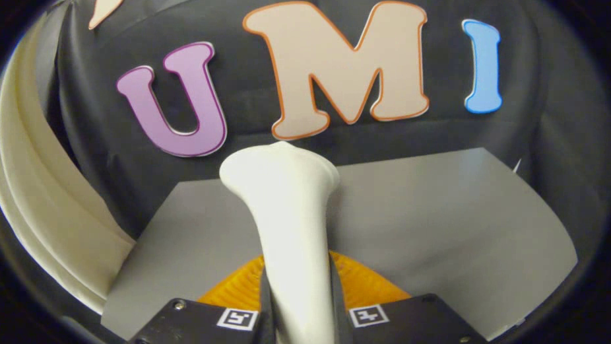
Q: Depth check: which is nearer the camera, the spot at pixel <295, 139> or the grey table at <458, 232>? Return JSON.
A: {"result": "grey table at <458, 232>"}
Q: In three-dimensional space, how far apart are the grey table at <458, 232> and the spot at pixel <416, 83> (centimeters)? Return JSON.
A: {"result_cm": 33.1}
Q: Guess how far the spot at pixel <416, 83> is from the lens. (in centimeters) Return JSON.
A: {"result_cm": 35.4}
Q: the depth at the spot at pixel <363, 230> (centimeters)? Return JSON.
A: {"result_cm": 23.9}
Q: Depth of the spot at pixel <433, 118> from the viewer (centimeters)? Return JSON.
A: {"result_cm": 40.6}
